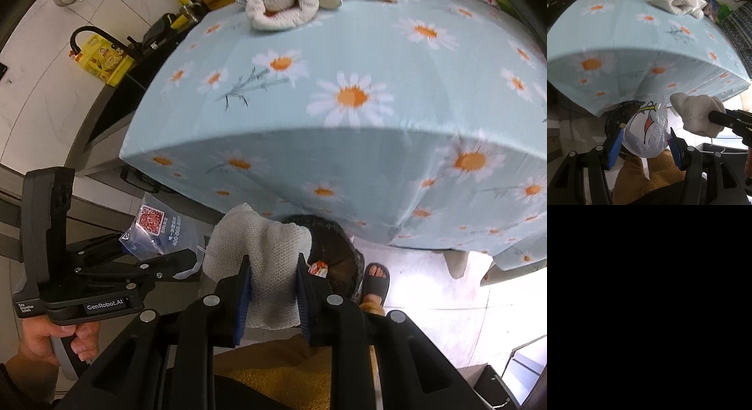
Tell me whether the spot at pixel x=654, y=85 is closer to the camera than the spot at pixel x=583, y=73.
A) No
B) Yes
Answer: A
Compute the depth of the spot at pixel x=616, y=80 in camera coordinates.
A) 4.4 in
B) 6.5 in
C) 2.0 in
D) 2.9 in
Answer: B
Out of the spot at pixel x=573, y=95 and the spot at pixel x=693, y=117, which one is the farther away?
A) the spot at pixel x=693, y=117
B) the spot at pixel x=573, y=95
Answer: B
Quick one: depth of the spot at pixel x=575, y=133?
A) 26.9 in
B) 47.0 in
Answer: A
